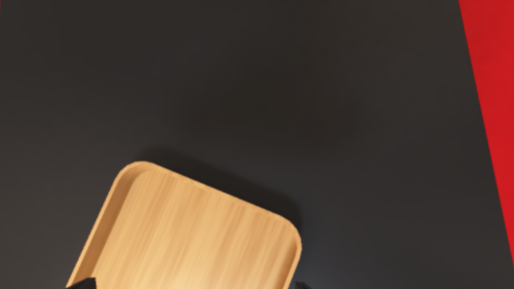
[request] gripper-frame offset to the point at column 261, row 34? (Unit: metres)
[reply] Right 0.043m, up 0.164m, forward 0.211m
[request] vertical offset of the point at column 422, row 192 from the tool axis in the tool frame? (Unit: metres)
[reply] Up 0.011m
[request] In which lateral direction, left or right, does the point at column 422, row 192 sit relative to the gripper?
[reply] Right
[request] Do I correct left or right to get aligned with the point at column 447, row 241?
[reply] Right
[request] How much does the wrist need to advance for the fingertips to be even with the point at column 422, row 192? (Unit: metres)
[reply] About 0.136m
